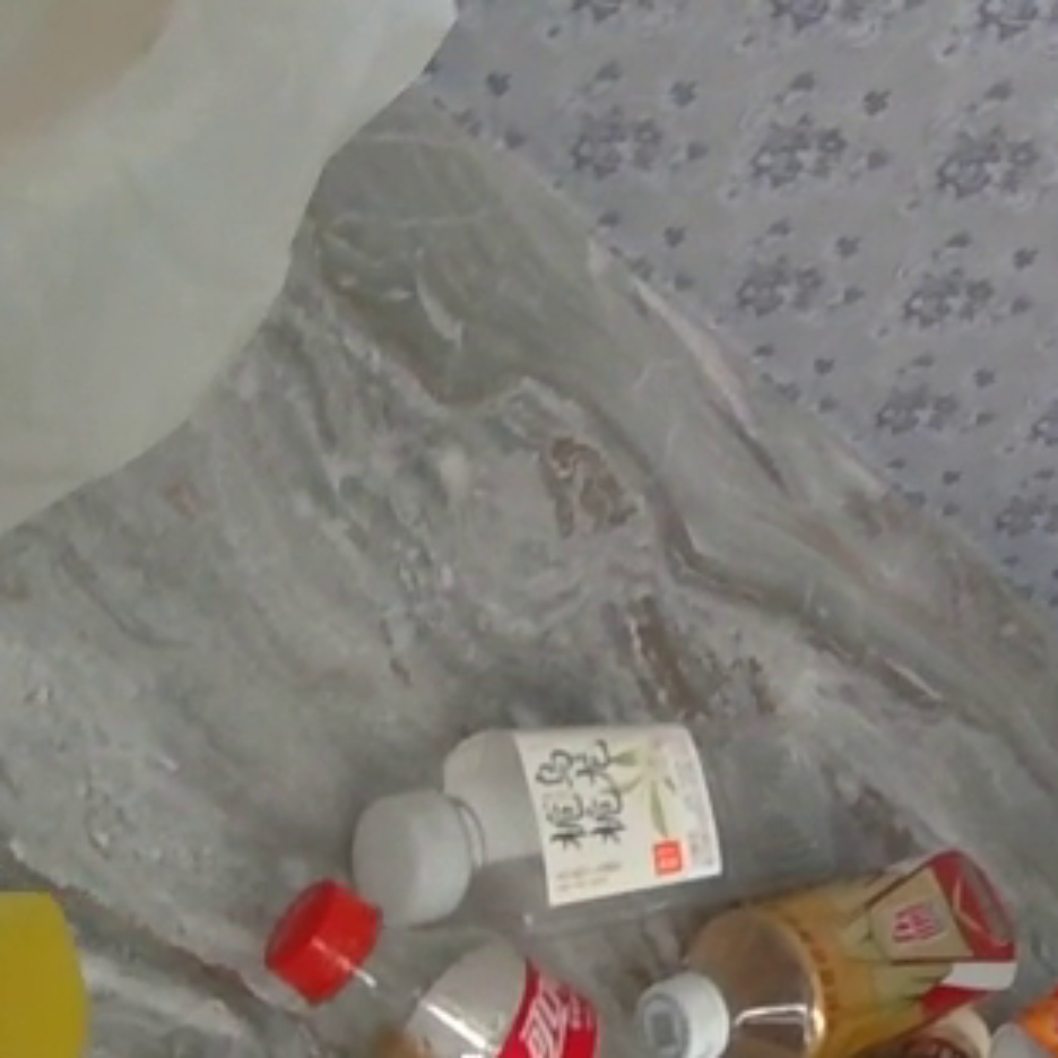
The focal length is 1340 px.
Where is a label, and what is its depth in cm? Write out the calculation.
Position in the image: (615, 791)
Endpoints: (604, 730), (636, 890)
Size in the image = √((636 - 604)² + (890 - 730)²) = 163 px
True size ≈ 5.5 cm
Depth = focal length × true size / size in the image = 1340 × 5.5 / 163 = 45.2 cm
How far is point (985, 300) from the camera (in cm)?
67.9
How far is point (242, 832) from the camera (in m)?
0.410
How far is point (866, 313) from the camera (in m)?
0.696
